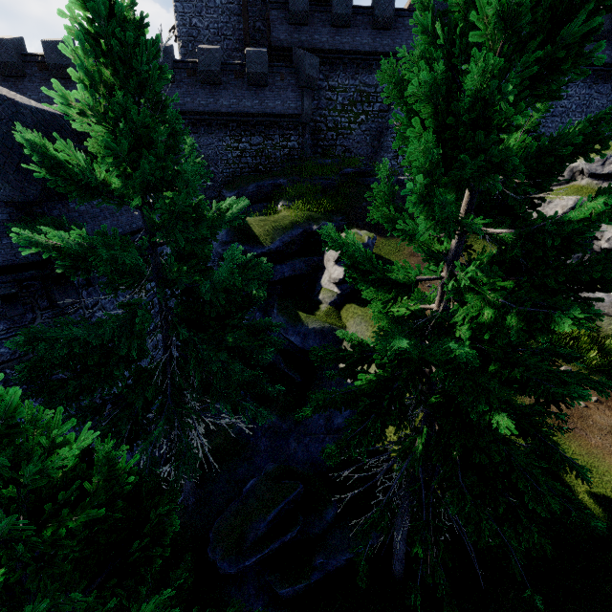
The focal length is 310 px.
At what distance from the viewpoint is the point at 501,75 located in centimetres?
343

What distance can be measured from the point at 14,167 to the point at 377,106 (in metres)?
25.2

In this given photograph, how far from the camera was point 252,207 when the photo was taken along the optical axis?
19938mm

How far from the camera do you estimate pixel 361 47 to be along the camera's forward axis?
2241 centimetres

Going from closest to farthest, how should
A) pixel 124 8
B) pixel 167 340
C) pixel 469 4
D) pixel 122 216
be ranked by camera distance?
pixel 469 4, pixel 124 8, pixel 167 340, pixel 122 216

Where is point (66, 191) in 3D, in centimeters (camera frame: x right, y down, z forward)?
(-432, -206, 552)

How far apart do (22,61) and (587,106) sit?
41.8 meters

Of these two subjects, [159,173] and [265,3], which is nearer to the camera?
[159,173]

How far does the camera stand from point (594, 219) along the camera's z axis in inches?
131

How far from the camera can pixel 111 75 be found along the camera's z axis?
517cm

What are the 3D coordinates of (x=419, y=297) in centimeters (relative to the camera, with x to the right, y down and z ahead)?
(210, -15, 567)

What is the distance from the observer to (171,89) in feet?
65.9

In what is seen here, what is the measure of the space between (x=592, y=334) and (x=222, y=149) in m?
23.3

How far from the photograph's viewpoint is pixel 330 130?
24.7 meters

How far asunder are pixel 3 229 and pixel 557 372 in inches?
426

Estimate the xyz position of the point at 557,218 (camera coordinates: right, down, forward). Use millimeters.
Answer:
(3069, -1066, 3727)

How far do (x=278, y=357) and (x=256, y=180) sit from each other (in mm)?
12708

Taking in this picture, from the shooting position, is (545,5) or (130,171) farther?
(130,171)

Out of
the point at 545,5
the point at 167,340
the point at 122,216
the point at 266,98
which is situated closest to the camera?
the point at 545,5

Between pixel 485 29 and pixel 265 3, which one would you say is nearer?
pixel 485 29

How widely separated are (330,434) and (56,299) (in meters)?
8.85

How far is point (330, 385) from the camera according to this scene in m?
11.8

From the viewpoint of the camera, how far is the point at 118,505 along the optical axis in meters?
3.08
